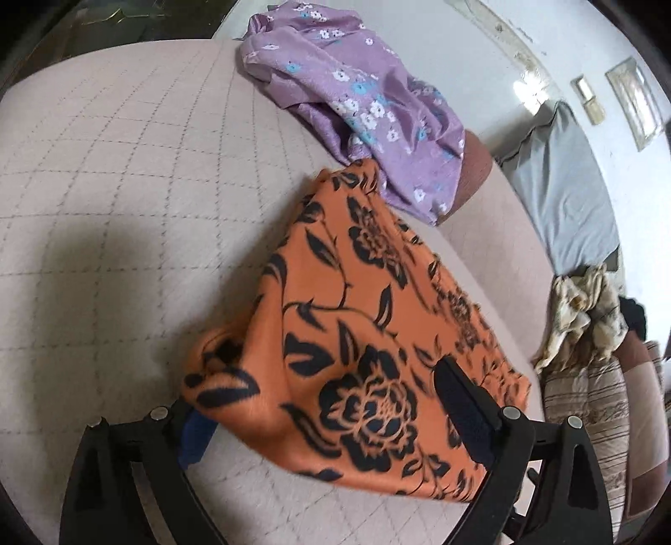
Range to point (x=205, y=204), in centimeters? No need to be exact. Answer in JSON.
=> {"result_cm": 14}
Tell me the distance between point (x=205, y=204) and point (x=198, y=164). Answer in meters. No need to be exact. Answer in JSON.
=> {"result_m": 0.04}
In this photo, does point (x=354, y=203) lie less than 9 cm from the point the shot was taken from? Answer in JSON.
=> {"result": false}
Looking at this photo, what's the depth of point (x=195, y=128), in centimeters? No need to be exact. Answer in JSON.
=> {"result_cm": 16}
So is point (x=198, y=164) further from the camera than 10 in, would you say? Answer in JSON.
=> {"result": false}
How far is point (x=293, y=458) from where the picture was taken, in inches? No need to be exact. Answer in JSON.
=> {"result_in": 3}
